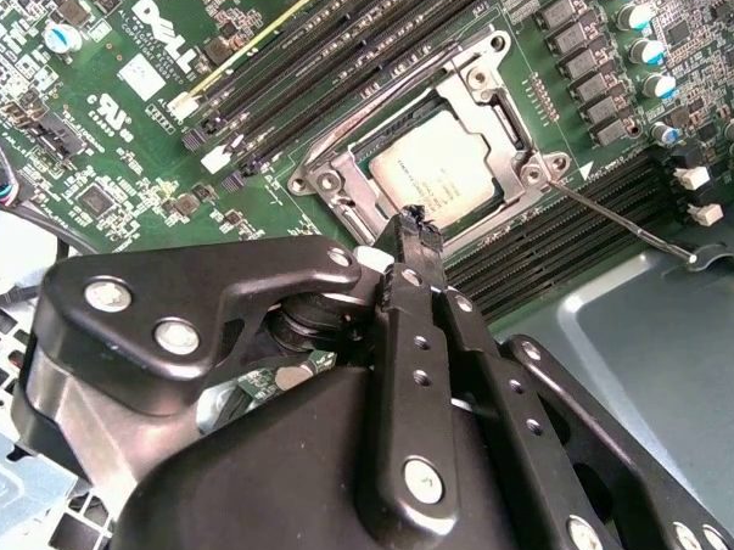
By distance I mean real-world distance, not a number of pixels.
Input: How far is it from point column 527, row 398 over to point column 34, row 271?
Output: 237mm
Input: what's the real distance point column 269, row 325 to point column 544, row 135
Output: 143mm
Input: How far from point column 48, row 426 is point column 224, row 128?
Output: 132mm
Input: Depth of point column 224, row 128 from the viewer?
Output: 181mm
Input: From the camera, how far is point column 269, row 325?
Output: 113mm
